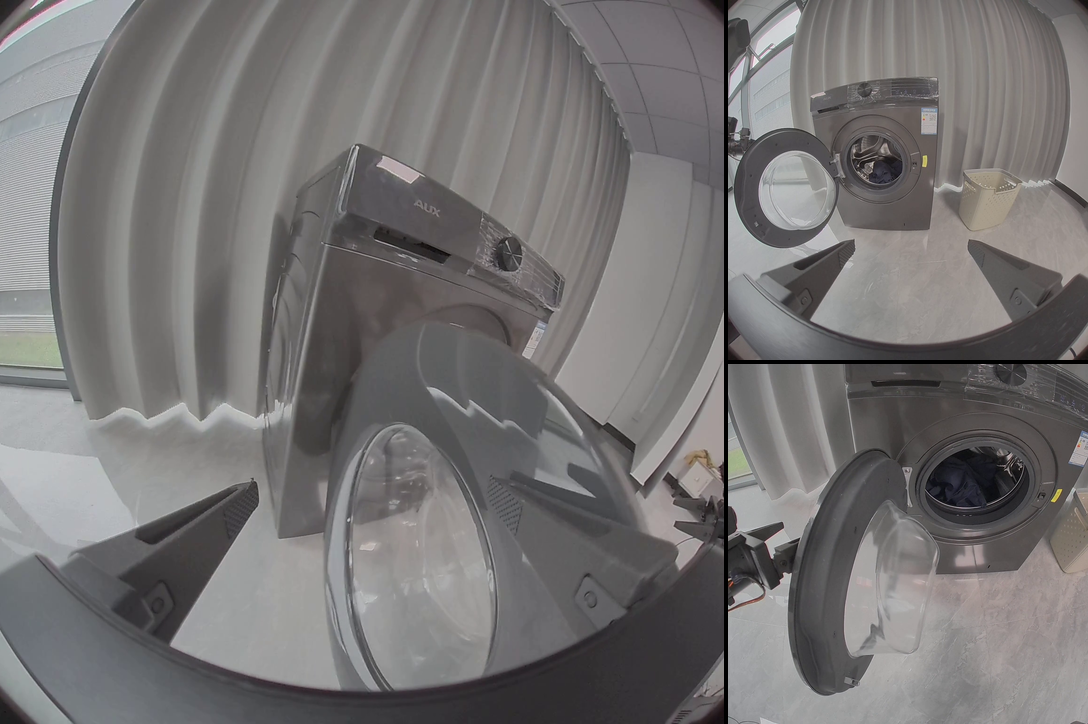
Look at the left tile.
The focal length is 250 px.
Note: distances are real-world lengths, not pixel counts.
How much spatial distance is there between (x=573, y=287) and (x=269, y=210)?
84.21 inches

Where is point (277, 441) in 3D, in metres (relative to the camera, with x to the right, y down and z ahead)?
(-0.171, 0.161, 0.470)

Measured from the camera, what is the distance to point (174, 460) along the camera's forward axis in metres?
0.657

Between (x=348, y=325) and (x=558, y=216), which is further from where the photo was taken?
(x=558, y=216)

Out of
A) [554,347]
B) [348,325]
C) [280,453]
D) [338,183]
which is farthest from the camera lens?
[554,347]

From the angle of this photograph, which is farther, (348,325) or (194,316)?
(194,316)

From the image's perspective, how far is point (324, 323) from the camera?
0.305 m

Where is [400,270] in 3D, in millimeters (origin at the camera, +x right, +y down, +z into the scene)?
(51, -118, 305)

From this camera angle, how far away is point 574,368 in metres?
1.968

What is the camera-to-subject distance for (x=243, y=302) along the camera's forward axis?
0.726 meters

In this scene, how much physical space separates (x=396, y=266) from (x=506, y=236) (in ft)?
0.714

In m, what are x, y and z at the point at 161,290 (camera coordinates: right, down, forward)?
(-0.614, -0.219, 0.607)

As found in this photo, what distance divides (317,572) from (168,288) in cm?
91.4

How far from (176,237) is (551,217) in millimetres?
1746

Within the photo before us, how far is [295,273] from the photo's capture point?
0.398 metres

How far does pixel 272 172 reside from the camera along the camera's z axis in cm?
55.8

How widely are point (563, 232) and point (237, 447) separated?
2073mm

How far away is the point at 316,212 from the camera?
1.010 ft

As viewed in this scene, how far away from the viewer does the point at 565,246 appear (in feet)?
3.982

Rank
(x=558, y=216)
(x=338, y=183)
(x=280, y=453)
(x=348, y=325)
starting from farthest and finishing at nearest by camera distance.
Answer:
(x=558, y=216), (x=280, y=453), (x=348, y=325), (x=338, y=183)

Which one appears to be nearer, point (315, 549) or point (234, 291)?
point (315, 549)

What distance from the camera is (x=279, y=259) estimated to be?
0.678m

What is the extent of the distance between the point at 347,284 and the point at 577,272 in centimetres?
212.4
